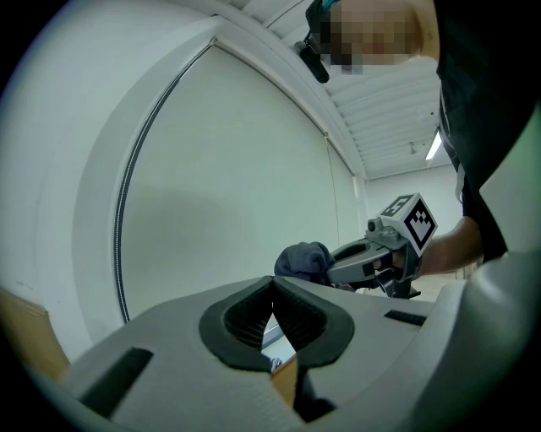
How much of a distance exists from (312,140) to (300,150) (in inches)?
17.66

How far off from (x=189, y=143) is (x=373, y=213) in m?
4.223

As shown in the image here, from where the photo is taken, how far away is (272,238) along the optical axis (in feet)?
2.168

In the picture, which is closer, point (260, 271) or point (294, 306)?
point (294, 306)

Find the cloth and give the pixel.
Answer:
(304, 261)

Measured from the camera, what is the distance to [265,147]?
0.724 meters

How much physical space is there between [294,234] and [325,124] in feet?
6.341

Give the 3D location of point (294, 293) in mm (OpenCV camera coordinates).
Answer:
(16, 53, 79)

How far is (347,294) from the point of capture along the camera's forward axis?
0.070 m

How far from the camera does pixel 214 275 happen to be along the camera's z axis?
0.432 m

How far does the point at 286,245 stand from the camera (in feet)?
2.389

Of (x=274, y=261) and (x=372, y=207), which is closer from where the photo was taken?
(x=274, y=261)

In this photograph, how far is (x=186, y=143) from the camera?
41.2 cm

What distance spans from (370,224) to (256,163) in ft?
2.001

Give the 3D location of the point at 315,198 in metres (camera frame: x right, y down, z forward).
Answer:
(0.392, -0.156, 1.081)

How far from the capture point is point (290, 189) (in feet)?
2.739

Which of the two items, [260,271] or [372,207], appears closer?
[260,271]

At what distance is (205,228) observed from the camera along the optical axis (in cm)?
43.9
